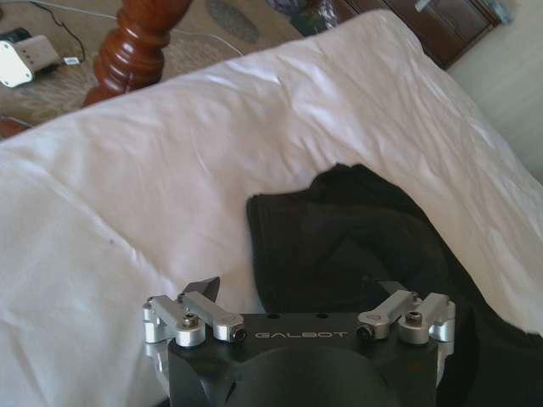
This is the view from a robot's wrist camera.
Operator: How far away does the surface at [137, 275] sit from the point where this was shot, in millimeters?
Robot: 197 mm.
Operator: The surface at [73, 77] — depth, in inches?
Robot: 41.3 in.
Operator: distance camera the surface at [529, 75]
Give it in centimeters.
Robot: 274.3 cm.
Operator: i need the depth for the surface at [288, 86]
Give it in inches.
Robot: 18.5 in.
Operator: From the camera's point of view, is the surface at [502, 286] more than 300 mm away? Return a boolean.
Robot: True
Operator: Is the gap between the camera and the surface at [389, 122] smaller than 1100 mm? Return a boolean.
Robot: True
